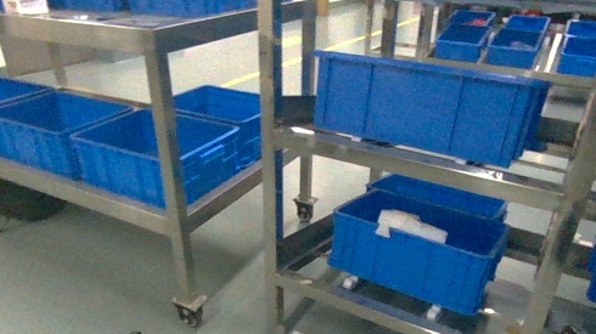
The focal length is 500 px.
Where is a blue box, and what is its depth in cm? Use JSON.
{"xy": [447, 275], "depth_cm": 120.9}
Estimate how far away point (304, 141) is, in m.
1.11
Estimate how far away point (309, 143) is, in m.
1.11
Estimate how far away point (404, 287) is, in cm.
128.0
